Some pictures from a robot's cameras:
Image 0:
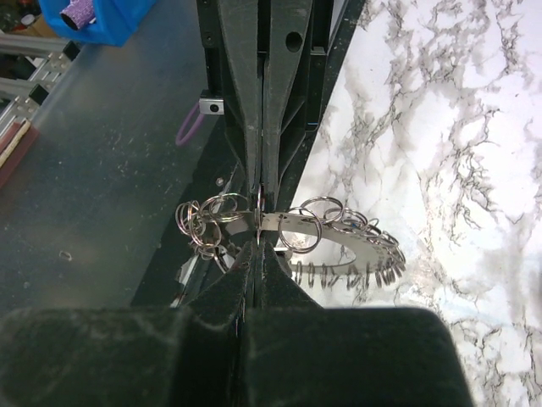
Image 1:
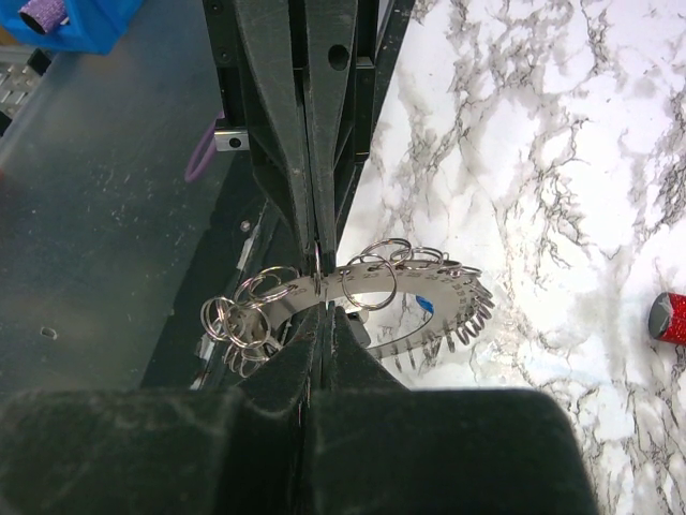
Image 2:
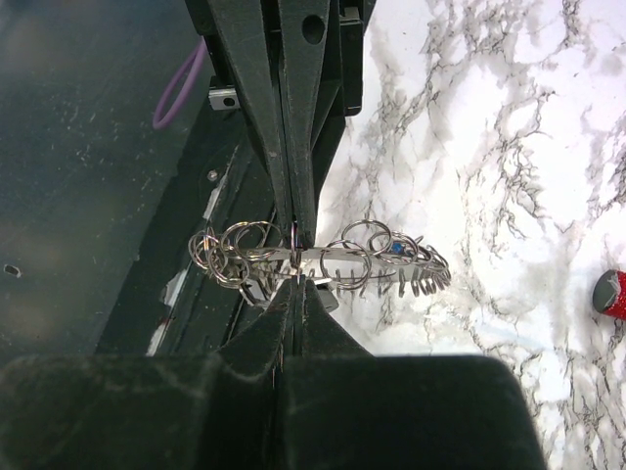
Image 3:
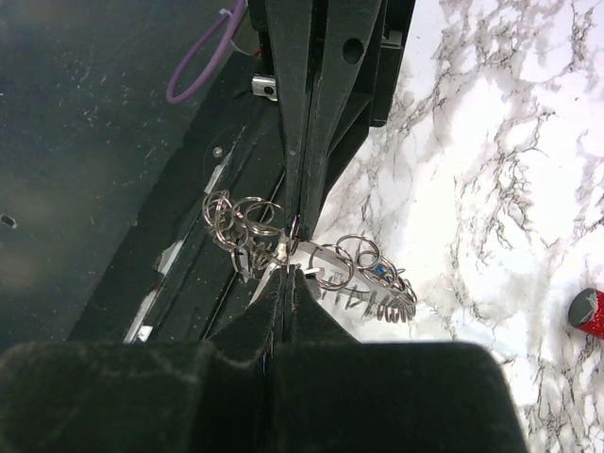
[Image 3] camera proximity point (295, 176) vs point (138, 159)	point (295, 176)
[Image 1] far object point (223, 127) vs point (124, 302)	point (124, 302)
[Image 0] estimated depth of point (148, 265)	435 mm
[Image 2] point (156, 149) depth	444 mm
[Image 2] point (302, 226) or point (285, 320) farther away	point (302, 226)
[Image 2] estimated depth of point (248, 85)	142 mm
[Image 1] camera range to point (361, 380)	83 mm
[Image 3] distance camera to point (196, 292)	375 mm
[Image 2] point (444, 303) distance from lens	355 mm
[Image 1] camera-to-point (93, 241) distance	494 mm
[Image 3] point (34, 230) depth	402 mm
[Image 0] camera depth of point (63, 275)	457 mm
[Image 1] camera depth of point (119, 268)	471 mm
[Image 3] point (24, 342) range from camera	367 mm
